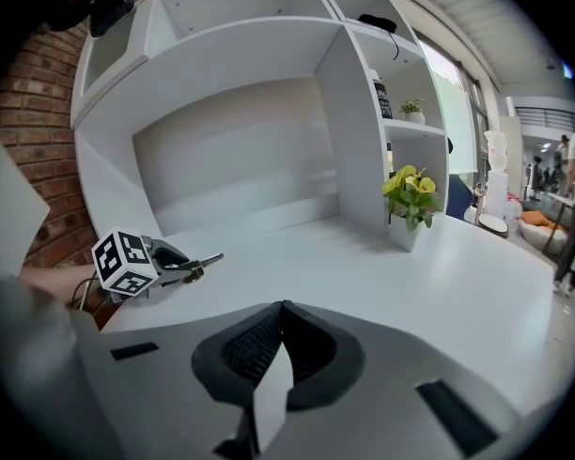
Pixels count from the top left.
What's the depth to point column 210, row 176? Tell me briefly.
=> About 0.483 metres.
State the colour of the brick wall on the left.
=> The brick wall is reddish-brown.
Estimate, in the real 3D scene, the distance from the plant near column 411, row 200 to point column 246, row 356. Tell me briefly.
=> Approximately 0.279 metres.
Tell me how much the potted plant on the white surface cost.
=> I can't tell from the photo what the potted plant cost.
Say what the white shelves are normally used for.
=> Storing or displaying things.
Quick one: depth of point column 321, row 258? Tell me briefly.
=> Approximately 0.282 metres.
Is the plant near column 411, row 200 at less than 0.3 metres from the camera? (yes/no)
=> Yes
